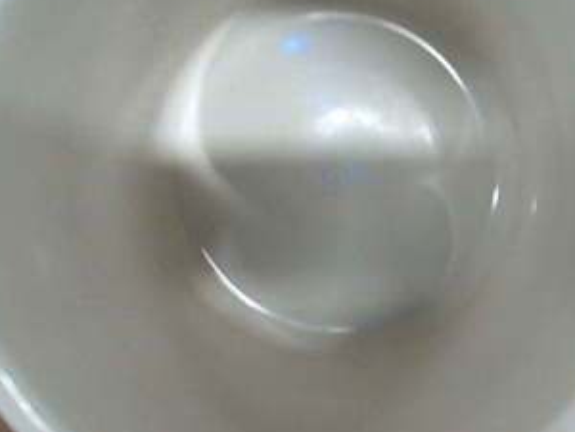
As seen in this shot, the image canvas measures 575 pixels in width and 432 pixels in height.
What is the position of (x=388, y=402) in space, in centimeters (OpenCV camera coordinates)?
(2.0, 3.7, 14.4)

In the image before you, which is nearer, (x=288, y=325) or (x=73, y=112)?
(x=73, y=112)

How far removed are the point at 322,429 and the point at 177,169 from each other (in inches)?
2.66

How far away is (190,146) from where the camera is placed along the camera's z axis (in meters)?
0.170

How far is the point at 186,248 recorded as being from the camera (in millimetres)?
170

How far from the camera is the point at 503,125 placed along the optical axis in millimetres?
157

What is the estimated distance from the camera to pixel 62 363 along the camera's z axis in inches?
4.55

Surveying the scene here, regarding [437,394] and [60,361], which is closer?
[60,361]

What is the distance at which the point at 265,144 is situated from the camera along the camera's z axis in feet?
0.556

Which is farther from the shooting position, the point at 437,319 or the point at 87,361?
the point at 437,319

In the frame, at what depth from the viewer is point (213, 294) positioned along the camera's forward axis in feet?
0.558

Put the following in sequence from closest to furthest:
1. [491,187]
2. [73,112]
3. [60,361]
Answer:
1. [60,361]
2. [73,112]
3. [491,187]

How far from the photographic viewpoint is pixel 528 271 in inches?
5.66

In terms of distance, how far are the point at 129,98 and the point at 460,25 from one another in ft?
0.225

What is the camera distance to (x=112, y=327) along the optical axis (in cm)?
13.3

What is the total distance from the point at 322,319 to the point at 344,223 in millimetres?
23

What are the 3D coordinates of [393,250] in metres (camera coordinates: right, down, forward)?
(0.025, 0.008, 0.169)

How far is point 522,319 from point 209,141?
79 mm

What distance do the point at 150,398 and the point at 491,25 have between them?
92 mm

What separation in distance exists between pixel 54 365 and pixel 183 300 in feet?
0.159

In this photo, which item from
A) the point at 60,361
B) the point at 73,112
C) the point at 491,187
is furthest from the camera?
the point at 491,187

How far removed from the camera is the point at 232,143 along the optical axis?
0.558 ft

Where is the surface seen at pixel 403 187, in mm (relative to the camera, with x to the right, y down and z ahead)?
(26, -6, 167)
